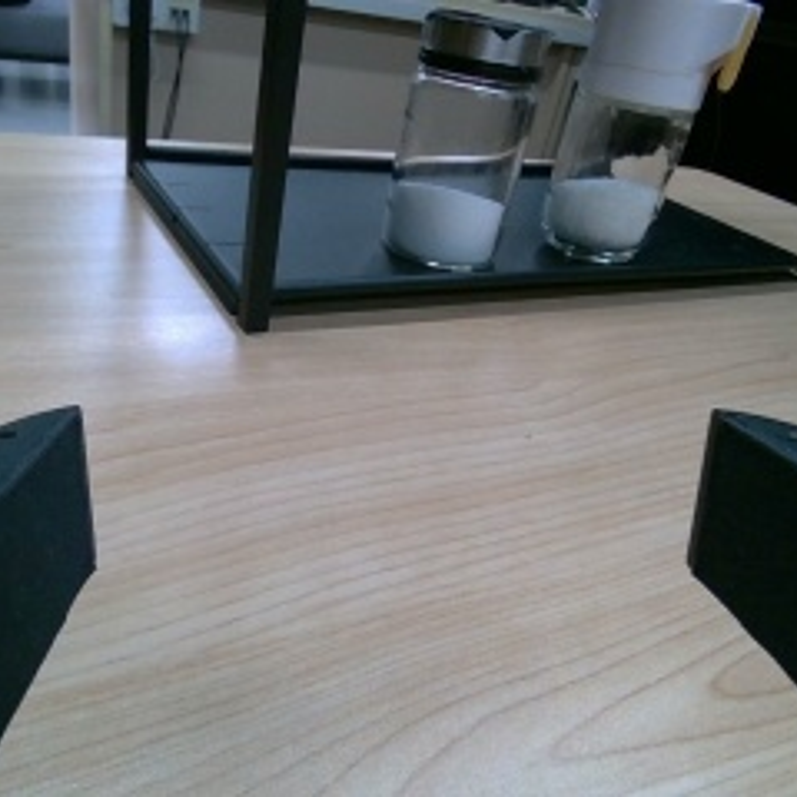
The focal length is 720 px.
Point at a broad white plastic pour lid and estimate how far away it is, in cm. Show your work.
Location: (665, 41)
Opposite edges: (586, 56), (728, 56)
Size in pixels = 728 - 586 = 142 px
True size ~ 6.3 cm
Depth = focal length * true size / size in pixels = 720 * 6.3 / 142 = 31.9 cm
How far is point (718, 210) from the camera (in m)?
0.590
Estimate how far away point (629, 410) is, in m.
0.278
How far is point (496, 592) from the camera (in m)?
0.185
